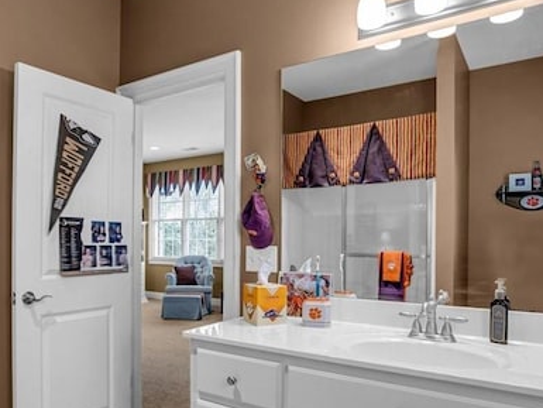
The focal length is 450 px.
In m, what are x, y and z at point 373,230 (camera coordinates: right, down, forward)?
(0.42, 0.12, 1.98)

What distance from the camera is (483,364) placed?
1.53 metres

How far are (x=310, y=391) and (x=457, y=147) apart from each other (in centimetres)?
107

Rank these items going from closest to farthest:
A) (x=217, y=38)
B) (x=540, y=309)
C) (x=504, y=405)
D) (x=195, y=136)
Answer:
(x=504, y=405) → (x=540, y=309) → (x=217, y=38) → (x=195, y=136)

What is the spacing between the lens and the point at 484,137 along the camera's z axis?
5.89ft

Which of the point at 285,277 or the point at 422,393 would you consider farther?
the point at 285,277

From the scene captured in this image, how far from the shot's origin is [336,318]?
199cm

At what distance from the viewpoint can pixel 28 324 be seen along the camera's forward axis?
6.50 feet

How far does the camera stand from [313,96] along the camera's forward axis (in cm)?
215

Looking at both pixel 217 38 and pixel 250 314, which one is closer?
pixel 250 314

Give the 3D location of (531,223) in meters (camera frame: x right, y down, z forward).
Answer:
(0.90, 0.08, 1.72)

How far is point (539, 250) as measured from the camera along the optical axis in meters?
1.70

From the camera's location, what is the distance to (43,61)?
230 centimetres

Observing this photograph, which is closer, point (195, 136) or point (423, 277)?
point (423, 277)

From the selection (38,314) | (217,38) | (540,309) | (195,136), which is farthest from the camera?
(195,136)

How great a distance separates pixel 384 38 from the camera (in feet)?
6.58

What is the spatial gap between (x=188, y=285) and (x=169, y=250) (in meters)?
1.46

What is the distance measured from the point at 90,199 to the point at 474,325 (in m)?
1.86

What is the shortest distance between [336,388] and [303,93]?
4.38ft

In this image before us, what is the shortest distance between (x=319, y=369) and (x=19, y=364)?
145 cm

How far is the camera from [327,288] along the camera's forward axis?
1.99 m

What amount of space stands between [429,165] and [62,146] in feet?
5.59

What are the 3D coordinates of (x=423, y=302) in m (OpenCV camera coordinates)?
(0.58, 0.39, 1.83)
